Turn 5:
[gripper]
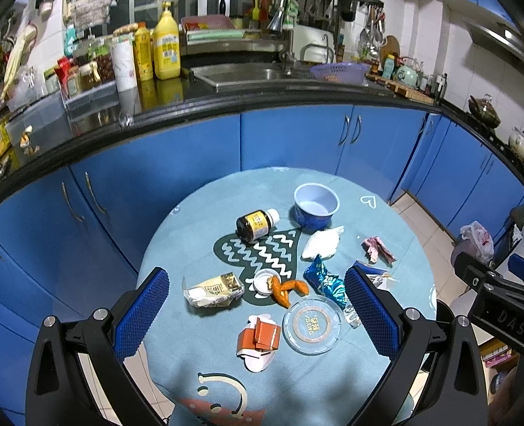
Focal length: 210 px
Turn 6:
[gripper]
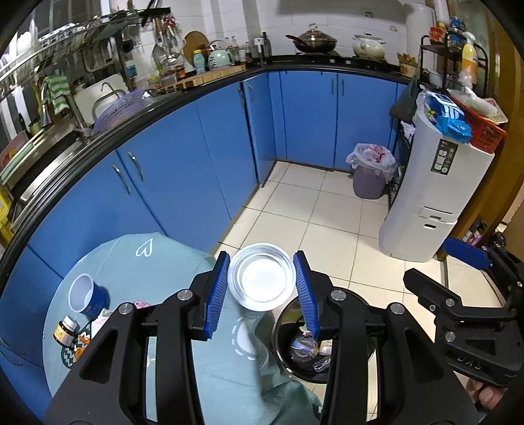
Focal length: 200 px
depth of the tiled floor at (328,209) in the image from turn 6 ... 1190 millimetres.
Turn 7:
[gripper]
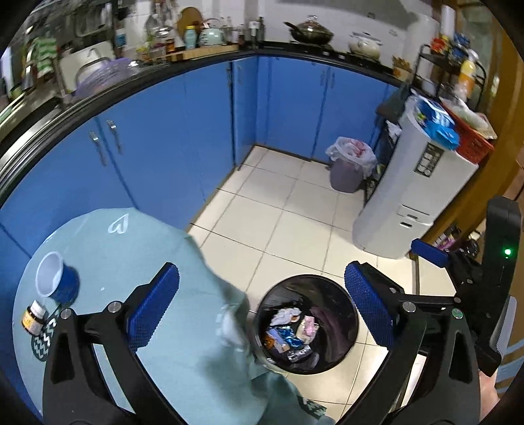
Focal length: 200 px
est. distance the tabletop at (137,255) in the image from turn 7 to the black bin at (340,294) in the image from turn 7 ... 411 millimetres.
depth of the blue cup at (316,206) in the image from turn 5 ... 423 millimetres.
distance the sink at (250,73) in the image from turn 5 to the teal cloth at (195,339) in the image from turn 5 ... 909 millimetres.
